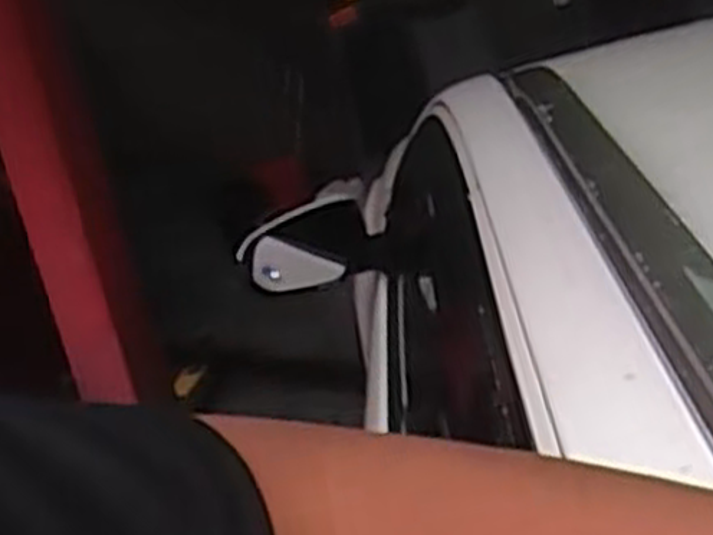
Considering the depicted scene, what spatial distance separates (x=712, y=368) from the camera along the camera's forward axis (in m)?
0.587

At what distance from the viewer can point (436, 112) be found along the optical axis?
1.468 m

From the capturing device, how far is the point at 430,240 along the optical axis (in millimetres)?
1823

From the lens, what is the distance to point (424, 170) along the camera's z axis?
1.768 m

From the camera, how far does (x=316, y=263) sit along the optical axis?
6.480 ft

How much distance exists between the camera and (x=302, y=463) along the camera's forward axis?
32.9cm

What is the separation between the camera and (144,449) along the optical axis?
29.9 cm
